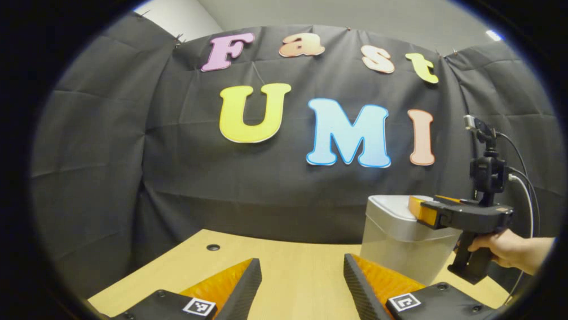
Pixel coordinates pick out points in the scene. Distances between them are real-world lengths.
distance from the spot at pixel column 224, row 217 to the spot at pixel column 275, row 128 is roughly 54.0 centimetres
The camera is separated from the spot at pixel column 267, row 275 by 47.7 centimetres.
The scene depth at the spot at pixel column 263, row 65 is 83.8 centimetres.
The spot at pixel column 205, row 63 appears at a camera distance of 89.1 centimetres.
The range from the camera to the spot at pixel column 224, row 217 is 81.0 centimetres.
